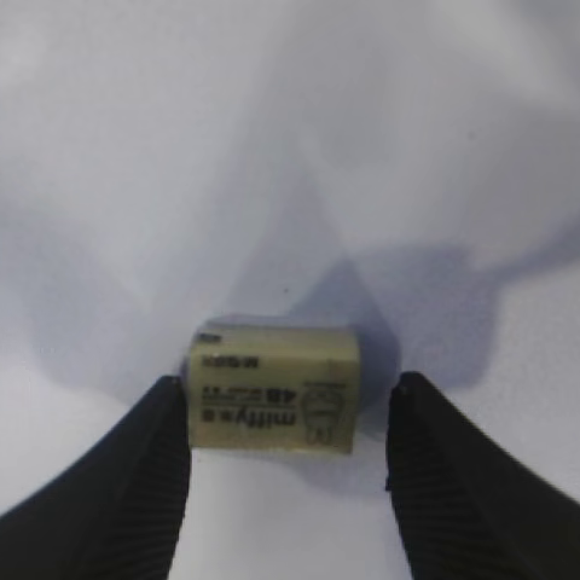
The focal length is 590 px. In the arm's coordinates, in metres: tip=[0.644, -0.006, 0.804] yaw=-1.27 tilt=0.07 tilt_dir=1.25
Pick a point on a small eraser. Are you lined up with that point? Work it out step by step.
Small eraser: pixel (273, 405)
Going straight down, the gripper lands at: (284, 392)
Error right in the image ~ -0.002 m
Error up in the image ~ 0.003 m
Image right, in the arm's axes = (cos(yaw), sin(yaw)) = (cos(-1.27), sin(-1.27)) = (0.296, -0.955)
Image up, in the arm's axes = (-sin(yaw), cos(yaw)) = (0.955, 0.296)
Move = error right * image right + error up * image up = -0.002 * (0.296, -0.955) + 0.003 * (0.955, 0.296) = (0.002, 0.003) m
Target = tip + move = (0.644, -0.006) + (0.002, 0.003) = (0.646, -0.003) m
Distance to move = sqrt(0.002**2 + 0.003**2) = 0.004 m
Lined up (within 0.02 m)? 0.004 < 0.02, so yes
